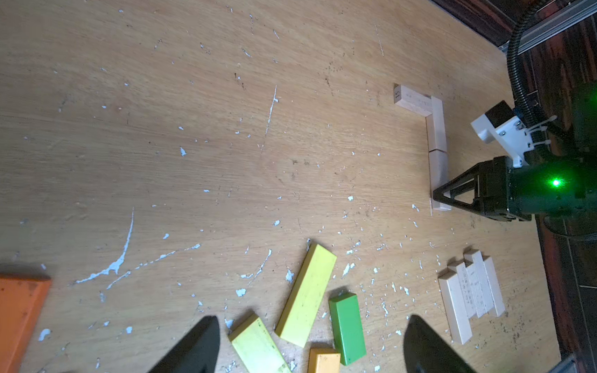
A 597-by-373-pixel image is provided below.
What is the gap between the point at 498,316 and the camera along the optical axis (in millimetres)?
402

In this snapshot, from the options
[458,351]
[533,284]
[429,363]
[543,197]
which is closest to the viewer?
[429,363]

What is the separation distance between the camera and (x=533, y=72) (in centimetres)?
61.7

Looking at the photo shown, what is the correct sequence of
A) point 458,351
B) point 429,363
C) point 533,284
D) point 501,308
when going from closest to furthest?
point 429,363, point 458,351, point 501,308, point 533,284

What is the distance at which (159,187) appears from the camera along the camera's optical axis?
0.669 ft

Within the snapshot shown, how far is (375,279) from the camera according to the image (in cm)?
29.2

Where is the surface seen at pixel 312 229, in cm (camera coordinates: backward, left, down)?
(-26.4, -1.7, 4.5)

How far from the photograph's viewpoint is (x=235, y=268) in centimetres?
21.9

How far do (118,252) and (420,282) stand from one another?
0.35 meters

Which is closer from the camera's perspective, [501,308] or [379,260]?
[379,260]

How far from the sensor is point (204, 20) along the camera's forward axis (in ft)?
0.82

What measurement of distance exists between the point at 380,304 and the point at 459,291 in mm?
153

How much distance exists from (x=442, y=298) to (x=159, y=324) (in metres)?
0.37

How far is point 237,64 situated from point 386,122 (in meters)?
0.22

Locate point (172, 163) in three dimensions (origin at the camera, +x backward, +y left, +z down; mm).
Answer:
(-211, 111, -18)

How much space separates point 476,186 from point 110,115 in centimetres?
40.5

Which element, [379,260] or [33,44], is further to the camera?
[379,260]

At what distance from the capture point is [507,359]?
0.39 meters

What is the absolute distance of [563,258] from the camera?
525 millimetres

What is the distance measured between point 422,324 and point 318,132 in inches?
9.27

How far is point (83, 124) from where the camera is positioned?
18.8 cm

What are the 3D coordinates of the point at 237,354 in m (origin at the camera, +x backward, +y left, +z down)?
(-0.206, 0.054, 0.140)

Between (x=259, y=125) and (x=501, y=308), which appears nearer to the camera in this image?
(x=259, y=125)
